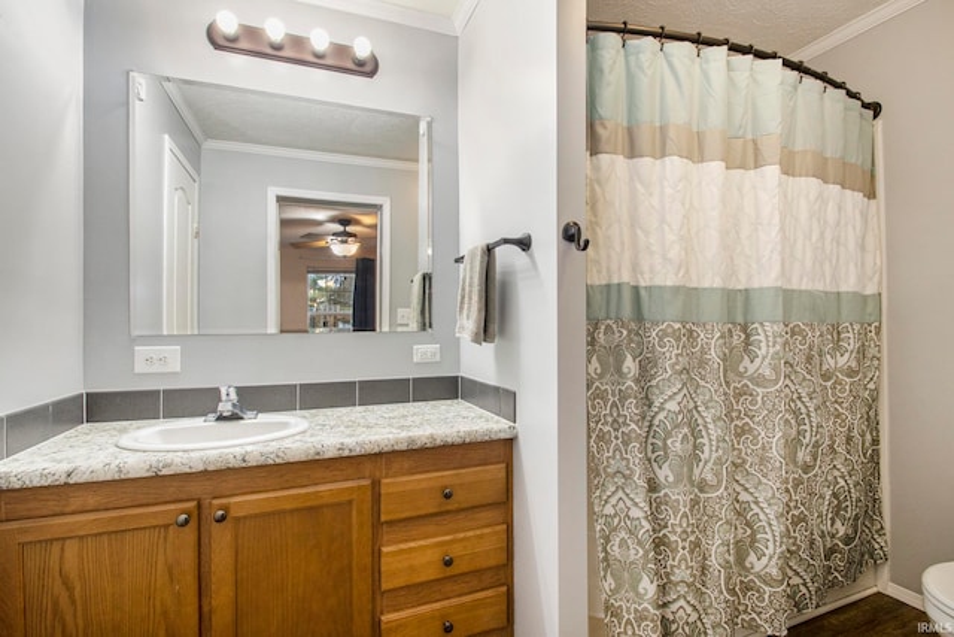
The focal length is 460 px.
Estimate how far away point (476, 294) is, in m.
1.67
